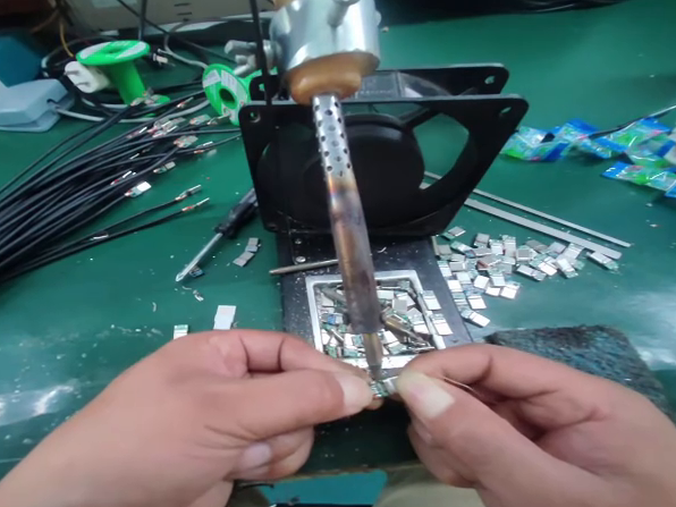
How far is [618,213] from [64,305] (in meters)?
0.413

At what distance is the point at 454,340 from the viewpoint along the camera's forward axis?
21.1cm

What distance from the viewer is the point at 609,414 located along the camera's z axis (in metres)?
0.136

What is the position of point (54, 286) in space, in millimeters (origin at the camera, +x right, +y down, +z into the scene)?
(-208, 32, 226)

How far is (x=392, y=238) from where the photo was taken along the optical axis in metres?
0.261

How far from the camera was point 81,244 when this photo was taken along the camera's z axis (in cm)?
24.9

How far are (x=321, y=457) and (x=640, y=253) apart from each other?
26.9cm

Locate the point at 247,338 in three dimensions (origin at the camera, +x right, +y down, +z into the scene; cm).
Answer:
(-4.2, 5.2, 15.7)

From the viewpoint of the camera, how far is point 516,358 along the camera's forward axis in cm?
15.1

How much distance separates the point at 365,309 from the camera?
134mm

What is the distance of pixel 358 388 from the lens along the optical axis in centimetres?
13.8

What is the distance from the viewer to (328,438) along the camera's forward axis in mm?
181

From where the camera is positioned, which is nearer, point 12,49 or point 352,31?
point 352,31

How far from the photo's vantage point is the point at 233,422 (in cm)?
10.4

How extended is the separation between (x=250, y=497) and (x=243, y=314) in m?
0.404

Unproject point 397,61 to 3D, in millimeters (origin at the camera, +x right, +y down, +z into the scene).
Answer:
(78, -363, 548)

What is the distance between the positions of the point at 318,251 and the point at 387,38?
497 millimetres

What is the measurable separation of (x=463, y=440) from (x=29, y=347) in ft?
0.822

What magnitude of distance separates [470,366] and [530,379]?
0.019 m
